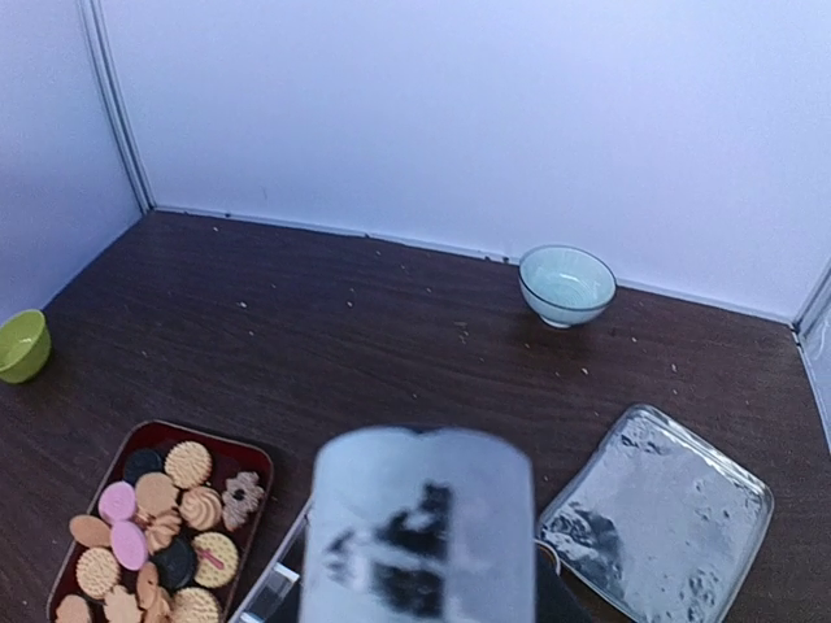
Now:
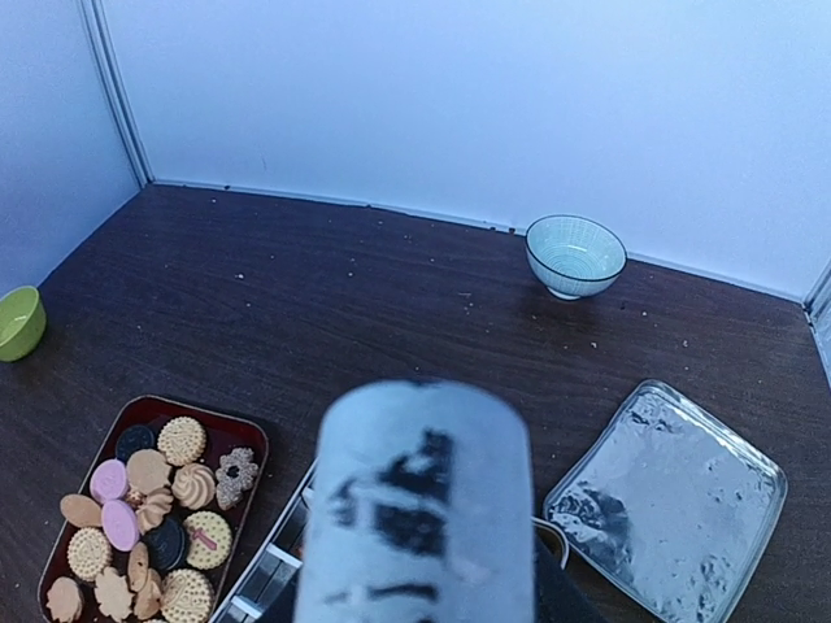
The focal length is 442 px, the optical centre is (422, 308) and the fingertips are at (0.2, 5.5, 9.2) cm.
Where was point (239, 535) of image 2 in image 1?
[246, 555]
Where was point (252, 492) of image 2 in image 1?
[258, 515]
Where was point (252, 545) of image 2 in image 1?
[259, 565]
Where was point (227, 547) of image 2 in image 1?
[235, 566]
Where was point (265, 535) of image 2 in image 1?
[271, 555]
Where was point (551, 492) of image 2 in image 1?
[543, 513]
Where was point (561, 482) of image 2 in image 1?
[553, 503]
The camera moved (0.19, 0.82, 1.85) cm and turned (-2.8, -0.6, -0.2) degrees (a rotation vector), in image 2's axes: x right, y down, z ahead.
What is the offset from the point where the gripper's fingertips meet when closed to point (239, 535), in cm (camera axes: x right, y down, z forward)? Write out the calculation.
Same point in image 1: (246, 555)
Lens distortion: too large to triangulate
Depth by eye ≈ 28.5 cm
Right of the camera ≈ -13.9 cm
Down from the camera ≈ 17.3 cm
From the fingertips = (right, down, depth) - fingertips = (-13.9, 17.3, 28.5) - (0.2, 5.5, 9.2) = (-14.1, 11.8, 19.3) cm
Between the fingers? no
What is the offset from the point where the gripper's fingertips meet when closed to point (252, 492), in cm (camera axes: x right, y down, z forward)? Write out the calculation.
Same point in image 1: (258, 515)
Lens distortion: too large to triangulate
Depth by eye ≈ 30.5 cm
Right of the camera ≈ -13.2 cm
Down from the camera ≈ 14.3 cm
From the fingertips = (right, down, depth) - fingertips = (-13.2, 14.3, 30.5) - (0.2, 5.5, 9.2) = (-13.4, 8.8, 21.3) cm
Between the fingers? no
